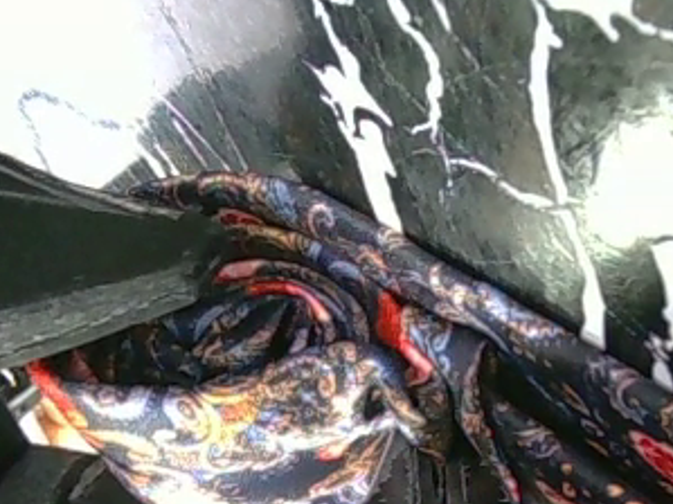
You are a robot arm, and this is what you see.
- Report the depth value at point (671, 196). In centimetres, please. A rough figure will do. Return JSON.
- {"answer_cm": 7}
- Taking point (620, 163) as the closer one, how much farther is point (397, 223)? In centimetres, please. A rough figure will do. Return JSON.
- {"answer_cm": 5}
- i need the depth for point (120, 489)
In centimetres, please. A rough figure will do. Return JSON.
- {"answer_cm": 20}
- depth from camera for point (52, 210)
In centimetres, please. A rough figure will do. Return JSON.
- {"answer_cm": 14}
